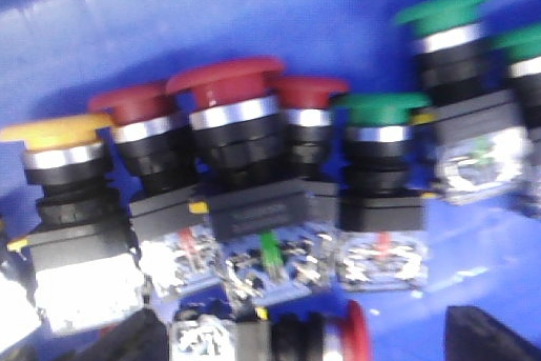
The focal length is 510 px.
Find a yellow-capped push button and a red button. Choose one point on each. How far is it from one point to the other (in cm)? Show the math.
Yellow-capped push button: at (76, 129), depth ≈ 17.3 cm
Red button: at (227, 82), depth ≈ 15.6 cm
Difference across the image ≈ 5.4 cm
Depth difference = 17.3 − 15.6 = 1.7 cm
Straight-line distance = √(difference across the image² + depth difference²) = √(5.4² + 1.7²) = 5.7 cm
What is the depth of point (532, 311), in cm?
25.0
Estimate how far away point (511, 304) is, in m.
0.25
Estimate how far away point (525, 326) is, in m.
0.25
